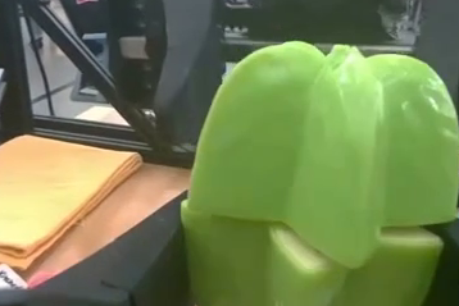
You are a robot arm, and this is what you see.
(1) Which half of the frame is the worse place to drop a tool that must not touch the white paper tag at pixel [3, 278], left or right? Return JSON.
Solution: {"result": "left"}
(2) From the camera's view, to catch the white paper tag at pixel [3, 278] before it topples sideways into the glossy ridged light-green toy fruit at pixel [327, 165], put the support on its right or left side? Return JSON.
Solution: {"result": "right"}
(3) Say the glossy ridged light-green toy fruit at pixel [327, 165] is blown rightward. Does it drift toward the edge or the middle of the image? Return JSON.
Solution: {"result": "the edge"}
